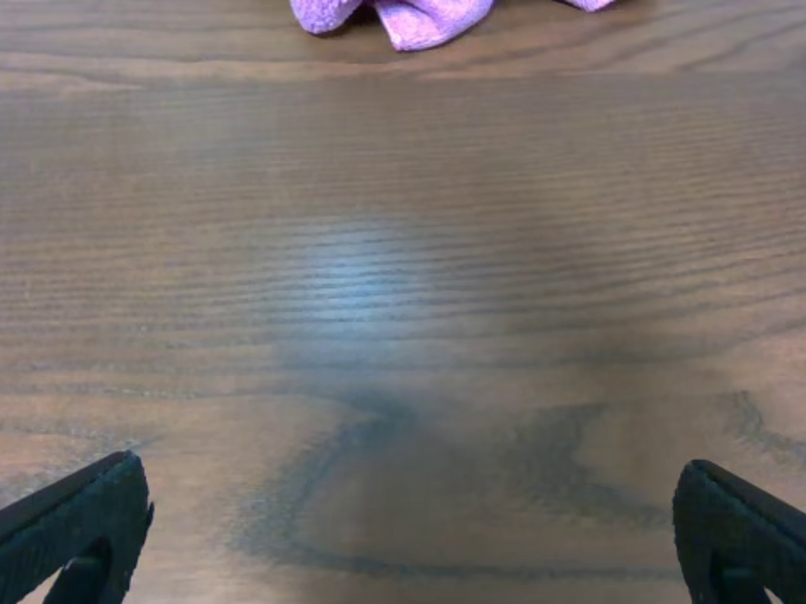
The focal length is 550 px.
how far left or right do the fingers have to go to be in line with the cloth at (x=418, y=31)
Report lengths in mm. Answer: 6 mm right.
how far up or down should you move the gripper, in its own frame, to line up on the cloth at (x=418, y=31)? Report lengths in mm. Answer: 81 mm up.
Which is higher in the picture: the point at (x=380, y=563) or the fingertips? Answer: The fingertips.
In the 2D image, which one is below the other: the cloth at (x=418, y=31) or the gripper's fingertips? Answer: The gripper's fingertips.
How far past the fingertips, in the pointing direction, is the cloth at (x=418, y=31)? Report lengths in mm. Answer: 245 mm.
